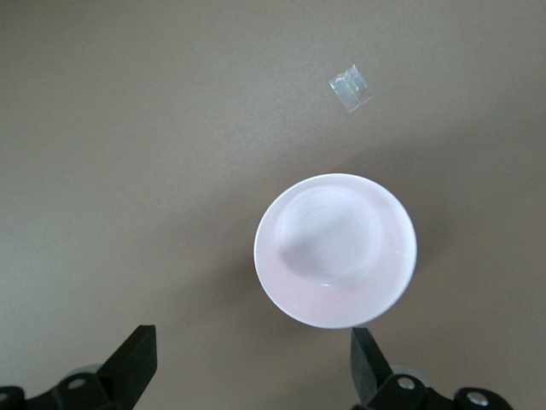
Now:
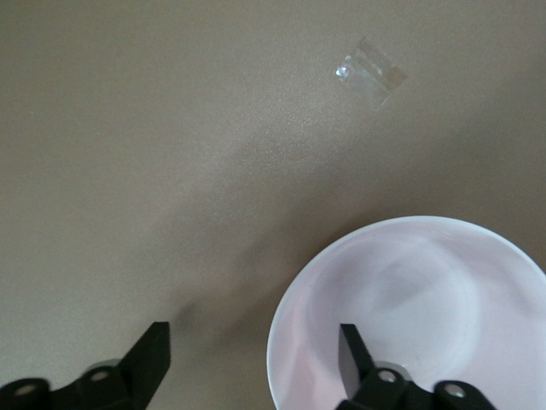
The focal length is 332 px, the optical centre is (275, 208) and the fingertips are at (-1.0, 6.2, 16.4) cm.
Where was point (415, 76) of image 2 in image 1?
[377, 95]
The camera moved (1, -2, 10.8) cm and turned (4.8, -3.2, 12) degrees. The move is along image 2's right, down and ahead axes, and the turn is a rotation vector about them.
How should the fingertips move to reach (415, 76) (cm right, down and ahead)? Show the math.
Same point in image 1: (377, 95)
Lens distortion: small
With the camera's turn undone = (377, 95) rotated by (-4.8, 3.2, -12) degrees = (372, 103)
Parallax in x = 372 - 415 = -43 px
Pixels from centre = 372 - 275 = 97 px
Depth = (focal length · move right - pixels from centre · move ahead) / parallax = (332 · 1 - 97 · 10.8) / (-43) = (332 - 1047.6) / (-43) = -715.6 / (-43) = 16.6 cm
Right of the camera = (x - centre x) · depth / focal length = (415 - 275) · 16.6 / 332 = 7.0 cm
Down from the camera = (y - centre y) · depth / focal length = (76 - 208) · 16.6 / 332 = -6.6 cm
From the fingertips = (right, down, depth) - fingertips = (7.0, -6.6, 16.6) - (-1.0, 6.2, 16.4) = (8.0, -12.8, 0.2) cm
Between the fingers? no
